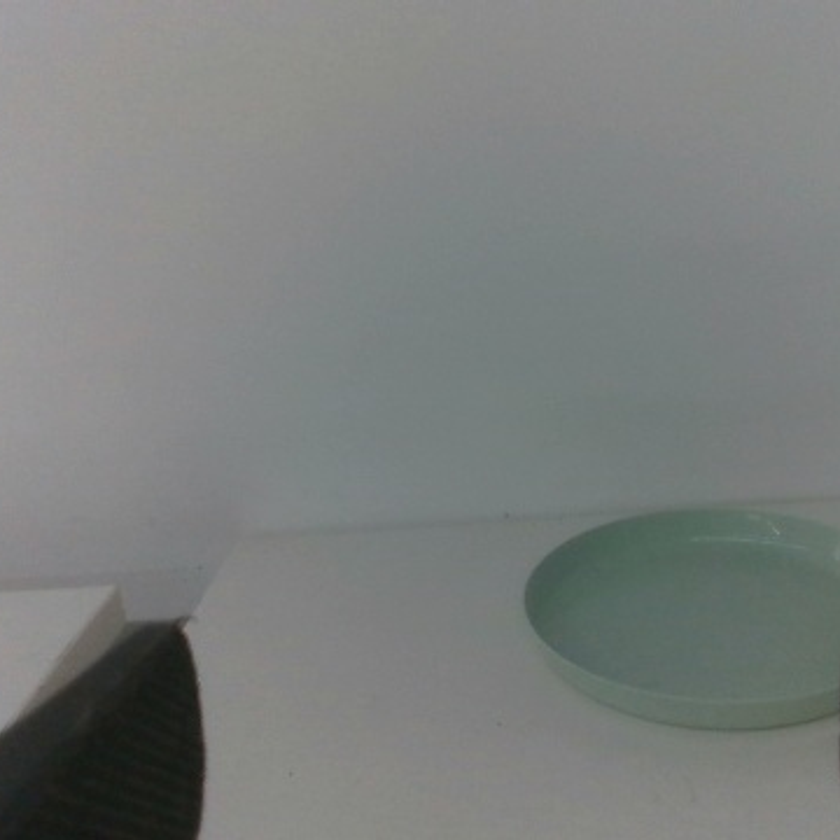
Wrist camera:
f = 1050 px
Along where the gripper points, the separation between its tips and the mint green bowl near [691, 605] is 0.354 m.
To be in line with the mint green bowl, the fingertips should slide 0.098 m right.
